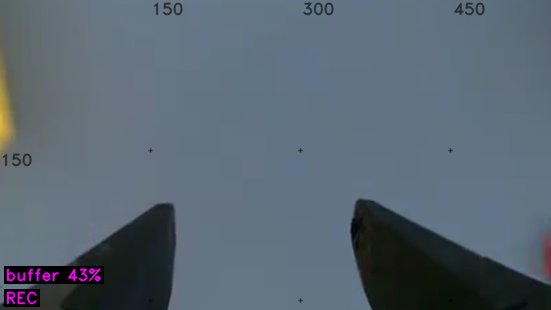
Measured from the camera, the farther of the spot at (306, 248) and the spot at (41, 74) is the spot at (306, 248).
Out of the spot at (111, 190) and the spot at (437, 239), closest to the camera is the spot at (437, 239).
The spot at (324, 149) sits 26.8 cm from the camera.
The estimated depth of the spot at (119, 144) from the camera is 25.5 cm.
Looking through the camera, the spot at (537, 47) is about 26.3 cm away.
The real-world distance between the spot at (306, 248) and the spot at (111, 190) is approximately 12.7 cm.
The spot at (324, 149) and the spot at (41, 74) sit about 17.1 cm from each other.
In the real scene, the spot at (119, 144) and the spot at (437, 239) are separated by 21.2 cm, point to point.
